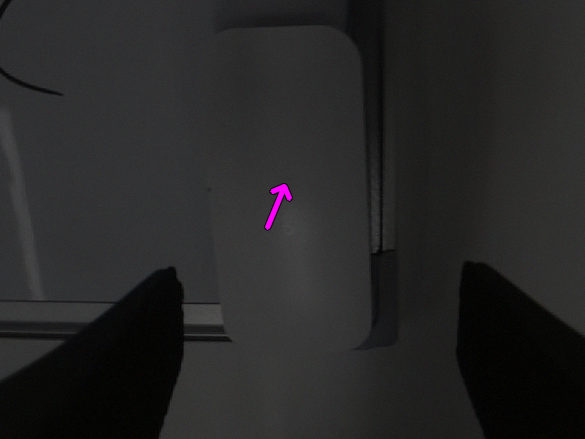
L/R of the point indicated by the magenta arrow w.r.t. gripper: Left
